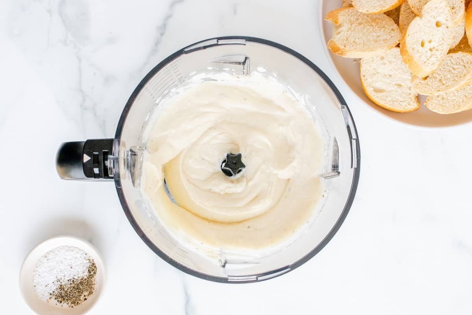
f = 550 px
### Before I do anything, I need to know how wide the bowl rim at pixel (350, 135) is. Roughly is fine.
8 inches

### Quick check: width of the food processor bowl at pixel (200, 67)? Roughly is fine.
10 inches

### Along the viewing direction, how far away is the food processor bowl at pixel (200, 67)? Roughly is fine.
19 inches

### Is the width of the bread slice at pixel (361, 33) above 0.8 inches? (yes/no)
yes

